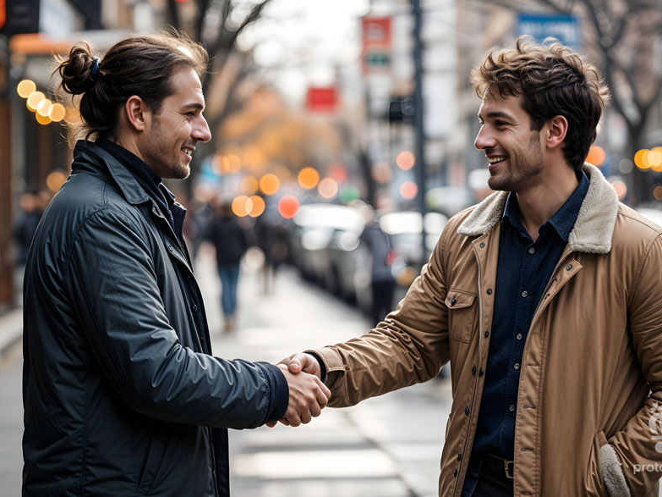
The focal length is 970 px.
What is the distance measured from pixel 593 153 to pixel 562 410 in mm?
24978

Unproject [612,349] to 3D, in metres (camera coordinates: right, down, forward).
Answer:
(0.81, 0.29, 2.77)

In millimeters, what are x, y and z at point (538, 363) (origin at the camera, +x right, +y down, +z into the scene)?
(596, 331, 2788)

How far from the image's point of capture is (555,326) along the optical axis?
2.79m

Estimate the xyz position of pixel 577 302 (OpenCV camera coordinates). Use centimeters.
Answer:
(71, 16, 278)

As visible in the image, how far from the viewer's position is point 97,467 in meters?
2.53

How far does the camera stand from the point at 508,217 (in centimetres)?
308

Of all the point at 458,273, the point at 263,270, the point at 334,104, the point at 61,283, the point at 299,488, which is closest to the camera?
the point at 61,283

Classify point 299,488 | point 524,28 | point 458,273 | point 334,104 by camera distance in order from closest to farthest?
point 458,273 → point 299,488 → point 524,28 → point 334,104

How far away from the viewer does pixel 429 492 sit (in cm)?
609

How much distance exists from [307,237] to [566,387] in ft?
75.5

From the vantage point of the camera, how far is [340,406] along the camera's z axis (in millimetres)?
3412

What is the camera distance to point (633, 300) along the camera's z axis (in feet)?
9.05

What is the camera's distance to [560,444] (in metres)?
2.74

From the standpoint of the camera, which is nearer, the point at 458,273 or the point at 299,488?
the point at 458,273

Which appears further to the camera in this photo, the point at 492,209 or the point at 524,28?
the point at 524,28

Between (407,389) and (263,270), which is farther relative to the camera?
(263,270)

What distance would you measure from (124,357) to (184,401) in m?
0.20

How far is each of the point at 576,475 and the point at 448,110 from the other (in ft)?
35.3

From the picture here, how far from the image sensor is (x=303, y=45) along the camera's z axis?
98.6 feet

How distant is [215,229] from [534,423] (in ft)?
43.0

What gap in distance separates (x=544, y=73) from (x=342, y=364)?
1.16m

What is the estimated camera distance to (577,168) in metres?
3.07
